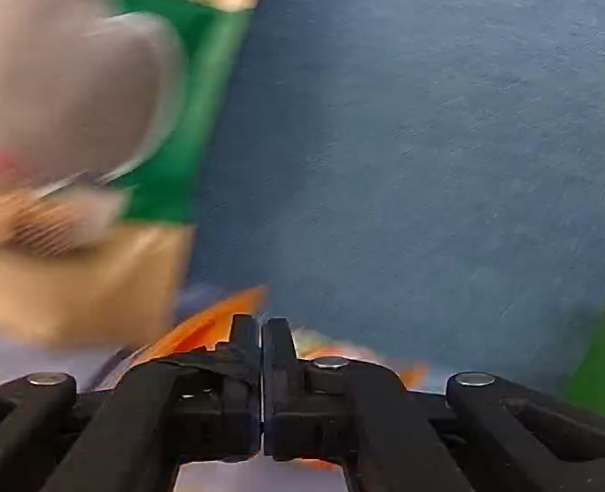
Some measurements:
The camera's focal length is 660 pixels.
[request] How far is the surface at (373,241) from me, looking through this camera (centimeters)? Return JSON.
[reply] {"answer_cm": 26.6}
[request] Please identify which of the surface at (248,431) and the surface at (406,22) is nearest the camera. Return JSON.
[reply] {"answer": "surface at (248,431)"}
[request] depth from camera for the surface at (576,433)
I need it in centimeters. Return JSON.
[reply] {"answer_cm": 7.9}
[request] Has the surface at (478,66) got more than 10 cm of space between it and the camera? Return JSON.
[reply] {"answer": true}
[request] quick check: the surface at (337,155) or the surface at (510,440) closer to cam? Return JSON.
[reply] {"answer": "surface at (510,440)"}
